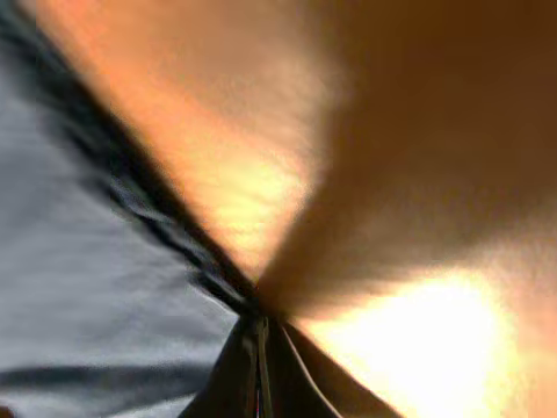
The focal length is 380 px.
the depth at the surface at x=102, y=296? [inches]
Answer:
6
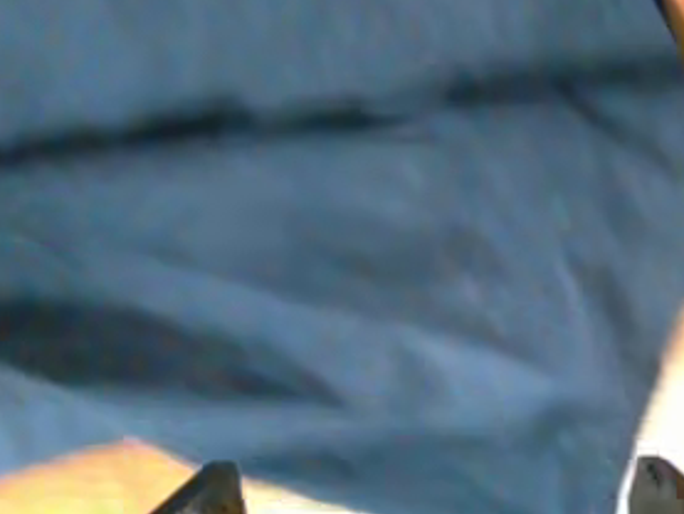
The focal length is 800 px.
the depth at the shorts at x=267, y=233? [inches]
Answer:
14
